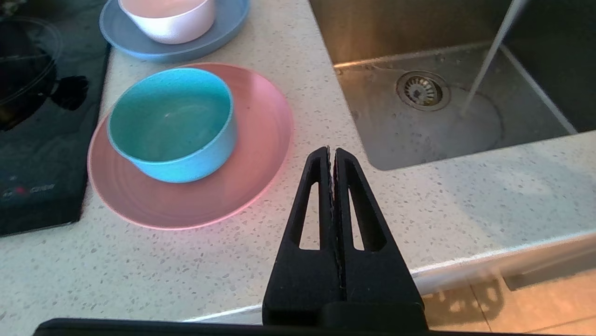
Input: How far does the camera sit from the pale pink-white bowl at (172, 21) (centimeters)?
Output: The depth is 36.8 centimeters.
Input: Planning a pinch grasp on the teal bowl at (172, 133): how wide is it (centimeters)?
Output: Around 11.5 centimeters, I'd say.
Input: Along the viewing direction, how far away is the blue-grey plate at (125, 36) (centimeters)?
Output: Looks like 39.4 centimeters.
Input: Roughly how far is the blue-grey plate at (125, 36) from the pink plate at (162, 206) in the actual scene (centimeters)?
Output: Roughly 25.1 centimeters.
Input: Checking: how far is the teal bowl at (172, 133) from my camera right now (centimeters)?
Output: Looks like 32.5 centimeters.
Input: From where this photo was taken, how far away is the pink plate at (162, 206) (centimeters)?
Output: The depth is 29.3 centimeters.
